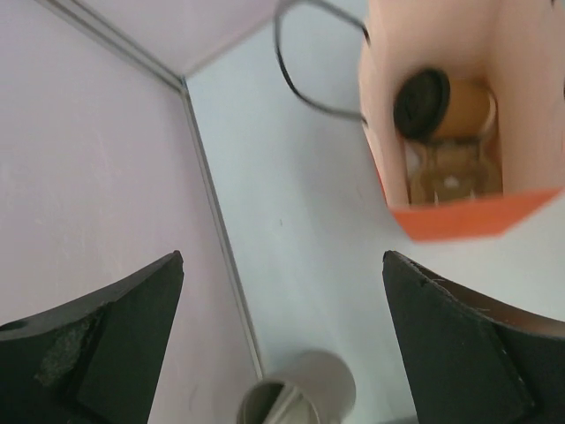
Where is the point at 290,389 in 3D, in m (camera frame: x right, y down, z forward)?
(0.006, 0.234, 0.460)

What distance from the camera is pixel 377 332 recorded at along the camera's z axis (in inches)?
19.37

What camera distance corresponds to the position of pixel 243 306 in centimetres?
58.5

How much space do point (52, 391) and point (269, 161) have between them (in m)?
0.556

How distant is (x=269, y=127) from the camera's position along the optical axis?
24.35 inches

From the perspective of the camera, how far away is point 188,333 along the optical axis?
50.7 centimetres

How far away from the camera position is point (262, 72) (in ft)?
2.115

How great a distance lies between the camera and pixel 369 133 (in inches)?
10.98

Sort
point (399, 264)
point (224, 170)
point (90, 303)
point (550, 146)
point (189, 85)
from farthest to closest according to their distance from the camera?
1. point (189, 85)
2. point (224, 170)
3. point (550, 146)
4. point (399, 264)
5. point (90, 303)

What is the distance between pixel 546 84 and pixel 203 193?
54.9cm

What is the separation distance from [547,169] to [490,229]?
0.460 feet

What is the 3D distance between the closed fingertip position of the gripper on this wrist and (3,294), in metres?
0.313

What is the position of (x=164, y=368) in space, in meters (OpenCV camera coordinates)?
(-0.158, 0.201, 0.446)

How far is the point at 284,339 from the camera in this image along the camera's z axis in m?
0.545

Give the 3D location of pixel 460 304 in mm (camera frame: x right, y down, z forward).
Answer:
(43, 22, 85)

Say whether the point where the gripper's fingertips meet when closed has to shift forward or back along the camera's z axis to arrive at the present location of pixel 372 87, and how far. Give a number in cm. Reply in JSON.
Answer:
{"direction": "forward", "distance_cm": 16.5}

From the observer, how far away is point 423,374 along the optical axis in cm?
10.5

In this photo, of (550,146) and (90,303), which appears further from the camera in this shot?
(550,146)

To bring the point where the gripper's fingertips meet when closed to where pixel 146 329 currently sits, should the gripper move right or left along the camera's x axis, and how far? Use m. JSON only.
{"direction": "left", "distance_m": 0.042}

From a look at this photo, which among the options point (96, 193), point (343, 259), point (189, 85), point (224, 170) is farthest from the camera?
point (189, 85)

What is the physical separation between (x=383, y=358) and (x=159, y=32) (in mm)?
674

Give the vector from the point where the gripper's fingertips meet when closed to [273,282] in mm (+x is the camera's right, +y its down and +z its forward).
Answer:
(-19, 94, 420)

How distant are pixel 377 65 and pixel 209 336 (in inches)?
17.57

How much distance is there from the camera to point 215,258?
62.7cm

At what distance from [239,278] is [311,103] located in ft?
1.066

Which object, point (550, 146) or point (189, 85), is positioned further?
point (189, 85)

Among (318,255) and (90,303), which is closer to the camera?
(90,303)
